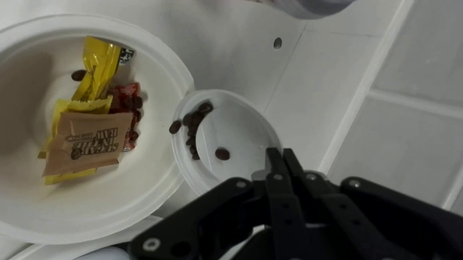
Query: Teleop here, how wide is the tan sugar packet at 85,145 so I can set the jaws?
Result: 5 centimeters
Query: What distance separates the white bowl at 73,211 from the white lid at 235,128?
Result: 13 centimeters
